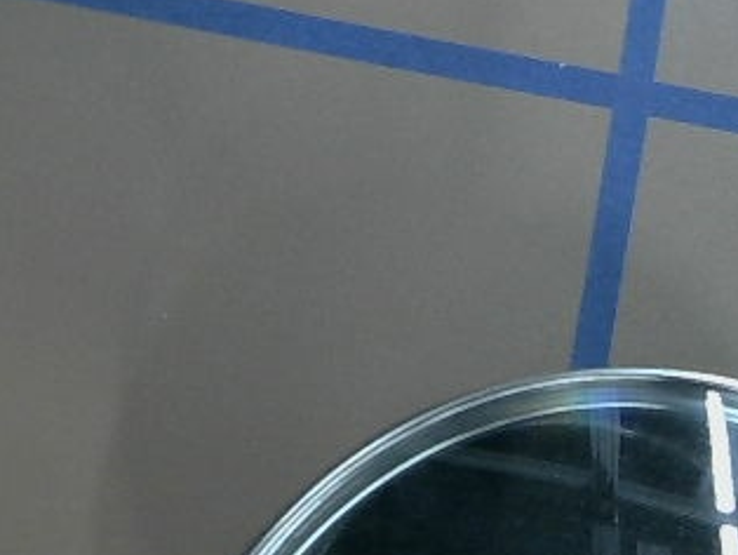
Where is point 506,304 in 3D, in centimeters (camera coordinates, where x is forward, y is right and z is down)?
(29.1, 3.7, 0.7)

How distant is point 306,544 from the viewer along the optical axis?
0.722ft

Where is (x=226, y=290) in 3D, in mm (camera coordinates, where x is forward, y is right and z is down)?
(296, -37, 3)

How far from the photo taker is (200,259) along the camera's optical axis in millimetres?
296

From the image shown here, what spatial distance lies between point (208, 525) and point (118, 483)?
0.025 meters

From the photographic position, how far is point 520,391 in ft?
0.737

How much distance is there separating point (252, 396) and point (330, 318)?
28 mm

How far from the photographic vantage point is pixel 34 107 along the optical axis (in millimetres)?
302

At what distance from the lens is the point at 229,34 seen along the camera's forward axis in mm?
300

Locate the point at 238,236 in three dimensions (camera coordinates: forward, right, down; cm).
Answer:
(29.6, -3.4, -1.1)

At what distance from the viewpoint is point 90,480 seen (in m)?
0.294

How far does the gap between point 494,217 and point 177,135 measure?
0.088 metres

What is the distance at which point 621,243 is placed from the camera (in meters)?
0.291

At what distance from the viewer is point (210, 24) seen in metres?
0.301

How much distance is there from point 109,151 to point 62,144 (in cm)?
1.2

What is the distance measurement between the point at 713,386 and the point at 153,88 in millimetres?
167

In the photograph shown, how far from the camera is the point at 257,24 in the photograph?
11.80 inches

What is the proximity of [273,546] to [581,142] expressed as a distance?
0.459 feet
